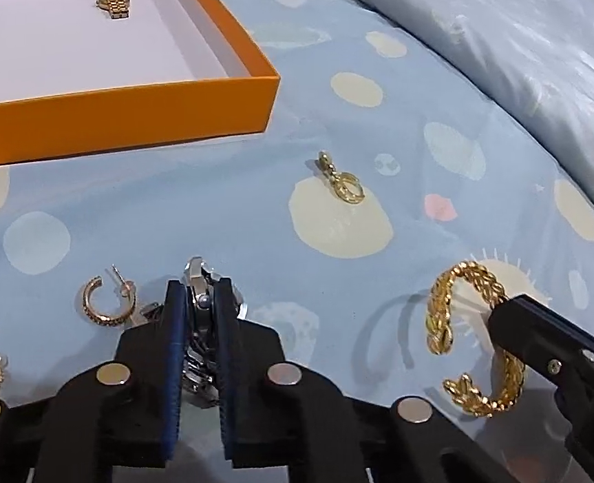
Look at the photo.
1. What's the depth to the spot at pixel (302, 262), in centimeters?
16.4 cm
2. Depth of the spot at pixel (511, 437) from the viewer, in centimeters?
14.9 cm
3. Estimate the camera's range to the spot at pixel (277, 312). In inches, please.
5.9 in
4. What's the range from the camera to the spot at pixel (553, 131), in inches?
11.0 in
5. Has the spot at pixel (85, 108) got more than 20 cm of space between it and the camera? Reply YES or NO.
NO
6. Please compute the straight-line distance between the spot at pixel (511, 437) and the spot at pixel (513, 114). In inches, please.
9.7 in
